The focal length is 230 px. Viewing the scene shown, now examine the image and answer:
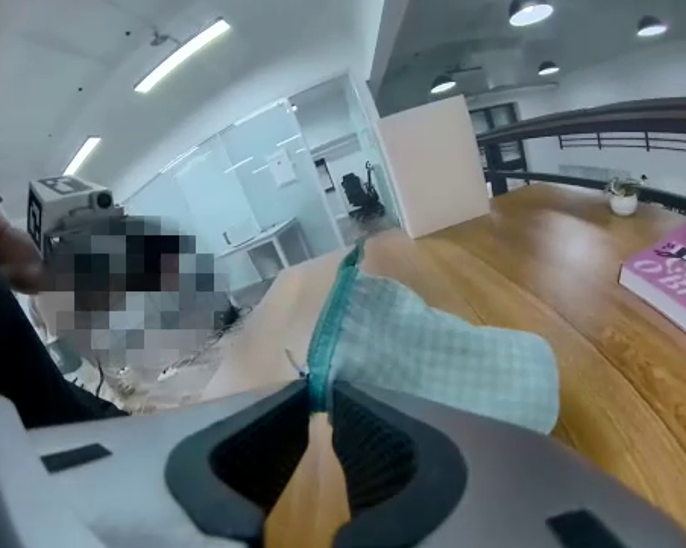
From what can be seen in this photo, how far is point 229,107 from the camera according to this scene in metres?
2.506

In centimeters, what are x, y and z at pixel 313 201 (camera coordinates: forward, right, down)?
(308.8, -40.8, -102.1)

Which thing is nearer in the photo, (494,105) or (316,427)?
(316,427)

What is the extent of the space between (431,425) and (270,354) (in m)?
0.359

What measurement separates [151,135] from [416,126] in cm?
427.7

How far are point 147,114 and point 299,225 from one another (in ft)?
10.244

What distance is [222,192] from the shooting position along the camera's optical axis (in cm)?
302.4

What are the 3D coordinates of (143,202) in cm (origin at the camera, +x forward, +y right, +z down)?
(305.2, -345.8, -123.5)

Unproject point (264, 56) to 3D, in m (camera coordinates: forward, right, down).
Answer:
(2.197, -0.976, -2.854)

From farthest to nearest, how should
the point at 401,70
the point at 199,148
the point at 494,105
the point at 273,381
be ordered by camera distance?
1. the point at 494,105
2. the point at 401,70
3. the point at 199,148
4. the point at 273,381

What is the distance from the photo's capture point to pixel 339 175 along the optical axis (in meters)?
5.021

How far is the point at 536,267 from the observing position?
313 millimetres

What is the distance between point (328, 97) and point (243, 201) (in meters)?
2.180

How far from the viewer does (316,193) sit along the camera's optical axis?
9.993ft

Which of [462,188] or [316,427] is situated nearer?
[316,427]

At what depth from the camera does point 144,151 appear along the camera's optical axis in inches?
105.77

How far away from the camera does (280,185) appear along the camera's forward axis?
299.4cm

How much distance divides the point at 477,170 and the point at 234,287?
12.472ft

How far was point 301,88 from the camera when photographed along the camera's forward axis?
7.984ft

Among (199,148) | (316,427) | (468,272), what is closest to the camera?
(316,427)

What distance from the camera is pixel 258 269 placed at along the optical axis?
3.535m

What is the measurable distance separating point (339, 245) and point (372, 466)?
3.309 m
